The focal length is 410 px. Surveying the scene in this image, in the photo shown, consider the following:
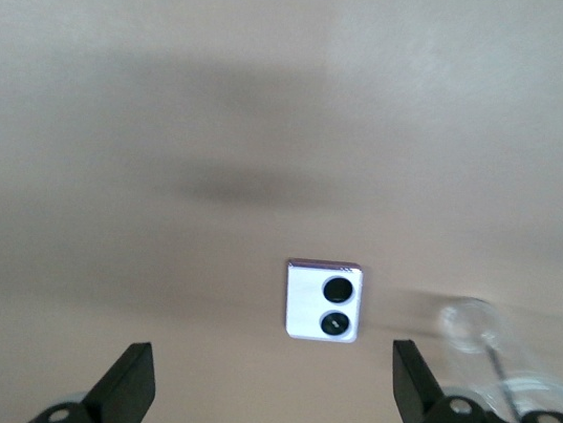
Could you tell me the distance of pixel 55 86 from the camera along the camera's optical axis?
1.311 ft

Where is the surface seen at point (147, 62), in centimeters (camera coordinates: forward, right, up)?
(37.8, -12.5, 13.9)

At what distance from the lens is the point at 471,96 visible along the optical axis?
34.2 cm

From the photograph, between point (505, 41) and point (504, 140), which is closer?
point (505, 41)

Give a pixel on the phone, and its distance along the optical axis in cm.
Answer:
(324, 300), 42.2 cm

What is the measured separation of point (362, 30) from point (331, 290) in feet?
0.814

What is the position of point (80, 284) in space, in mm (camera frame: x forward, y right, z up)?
(474, -229, -83)

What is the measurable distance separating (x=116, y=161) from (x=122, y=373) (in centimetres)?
32.6

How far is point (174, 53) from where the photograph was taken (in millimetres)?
371

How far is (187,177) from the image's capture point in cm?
40.9

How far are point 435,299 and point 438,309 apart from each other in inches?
0.46

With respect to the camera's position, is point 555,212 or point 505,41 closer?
point 505,41

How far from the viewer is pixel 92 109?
0.401 metres

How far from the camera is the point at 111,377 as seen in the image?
0.127m

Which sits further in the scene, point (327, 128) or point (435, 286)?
point (435, 286)

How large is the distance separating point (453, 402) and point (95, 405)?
9.8 centimetres

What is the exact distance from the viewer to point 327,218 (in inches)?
15.79

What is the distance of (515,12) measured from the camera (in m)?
0.316
